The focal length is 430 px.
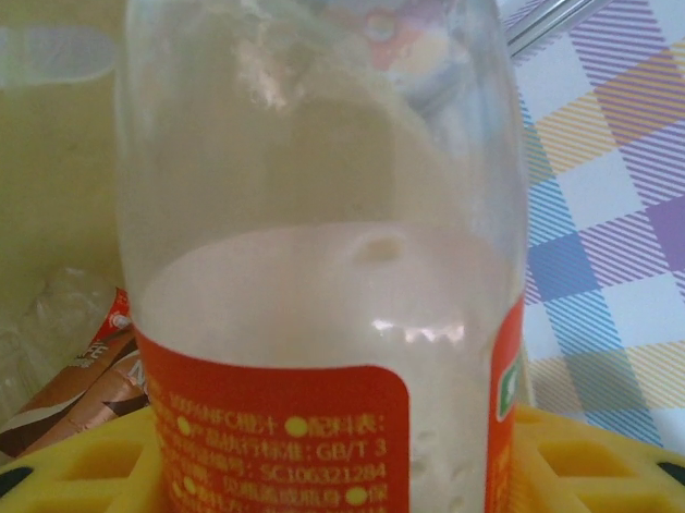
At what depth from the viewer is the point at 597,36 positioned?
0.569 m

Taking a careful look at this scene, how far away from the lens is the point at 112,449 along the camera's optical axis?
70 millimetres

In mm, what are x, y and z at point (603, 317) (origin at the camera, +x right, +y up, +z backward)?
(377, -88, -615)

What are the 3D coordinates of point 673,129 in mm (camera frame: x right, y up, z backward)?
(409, 157, -527)

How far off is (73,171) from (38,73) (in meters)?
0.062

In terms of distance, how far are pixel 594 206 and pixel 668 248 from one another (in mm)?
104

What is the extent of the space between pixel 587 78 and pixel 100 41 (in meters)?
0.631

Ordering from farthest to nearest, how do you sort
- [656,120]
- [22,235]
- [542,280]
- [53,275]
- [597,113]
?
[542,280] > [597,113] > [656,120] > [53,275] > [22,235]

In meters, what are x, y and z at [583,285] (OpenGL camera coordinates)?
(0.355, -0.043, -0.628)

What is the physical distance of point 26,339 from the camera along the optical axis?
0.954 ft

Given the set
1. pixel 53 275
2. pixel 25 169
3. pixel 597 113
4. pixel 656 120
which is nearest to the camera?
pixel 25 169

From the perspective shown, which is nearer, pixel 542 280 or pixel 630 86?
pixel 630 86

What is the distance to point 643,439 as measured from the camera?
1.965 ft

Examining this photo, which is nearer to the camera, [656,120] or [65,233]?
[65,233]

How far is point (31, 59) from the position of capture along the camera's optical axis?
5.45 inches

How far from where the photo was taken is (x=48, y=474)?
6.0 cm

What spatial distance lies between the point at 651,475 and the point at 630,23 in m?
0.668

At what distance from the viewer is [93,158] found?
0.650ft

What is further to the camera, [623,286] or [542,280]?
[542,280]

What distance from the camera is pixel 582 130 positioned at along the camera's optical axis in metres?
0.600

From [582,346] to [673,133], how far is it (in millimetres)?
314

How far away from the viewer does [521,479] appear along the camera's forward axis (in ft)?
0.207

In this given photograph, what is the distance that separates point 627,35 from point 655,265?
0.299m
